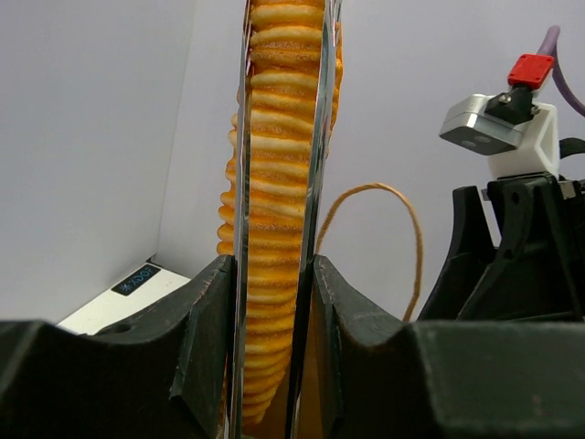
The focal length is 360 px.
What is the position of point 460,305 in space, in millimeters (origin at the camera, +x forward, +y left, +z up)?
(257, -126, -59)

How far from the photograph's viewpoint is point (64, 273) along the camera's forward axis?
0.51 metres

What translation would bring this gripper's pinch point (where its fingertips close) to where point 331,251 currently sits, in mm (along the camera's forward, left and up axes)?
(532, -92, -36)

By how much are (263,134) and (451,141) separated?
19.5 centimetres

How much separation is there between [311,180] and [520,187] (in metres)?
0.14

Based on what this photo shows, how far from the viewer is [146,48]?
516 millimetres

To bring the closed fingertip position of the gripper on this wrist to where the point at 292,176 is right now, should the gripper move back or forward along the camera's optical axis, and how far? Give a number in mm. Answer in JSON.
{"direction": "back", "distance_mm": 28}

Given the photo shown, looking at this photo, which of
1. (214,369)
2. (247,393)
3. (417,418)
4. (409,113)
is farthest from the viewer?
(409,113)

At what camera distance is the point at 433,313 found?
0.26 m

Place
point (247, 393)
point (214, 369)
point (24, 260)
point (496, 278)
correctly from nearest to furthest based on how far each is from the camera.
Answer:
point (214, 369)
point (247, 393)
point (496, 278)
point (24, 260)

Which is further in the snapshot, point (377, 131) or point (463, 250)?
point (377, 131)

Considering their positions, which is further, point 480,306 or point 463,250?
point 463,250

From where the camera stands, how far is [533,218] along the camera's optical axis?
0.20 metres

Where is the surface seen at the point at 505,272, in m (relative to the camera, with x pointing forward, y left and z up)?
(0.204, -0.126, -0.028)

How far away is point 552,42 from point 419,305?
0.53 metres

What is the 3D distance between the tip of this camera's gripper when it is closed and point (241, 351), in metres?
0.04

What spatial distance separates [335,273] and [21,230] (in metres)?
0.44

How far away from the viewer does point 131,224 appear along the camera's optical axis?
63.7 centimetres

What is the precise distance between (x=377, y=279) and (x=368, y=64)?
0.38 metres

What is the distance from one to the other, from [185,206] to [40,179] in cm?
31.4

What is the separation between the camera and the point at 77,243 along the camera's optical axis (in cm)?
51.7

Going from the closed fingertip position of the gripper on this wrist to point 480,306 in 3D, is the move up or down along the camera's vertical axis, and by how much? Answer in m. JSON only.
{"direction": "down", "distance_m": 0.033}

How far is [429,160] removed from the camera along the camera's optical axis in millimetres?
595

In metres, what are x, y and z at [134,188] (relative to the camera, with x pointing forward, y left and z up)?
(0.609, 0.257, 0.058)

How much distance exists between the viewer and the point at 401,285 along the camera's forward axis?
0.67 meters

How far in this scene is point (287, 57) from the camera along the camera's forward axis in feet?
0.37

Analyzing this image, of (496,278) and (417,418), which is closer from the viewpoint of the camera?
(417,418)
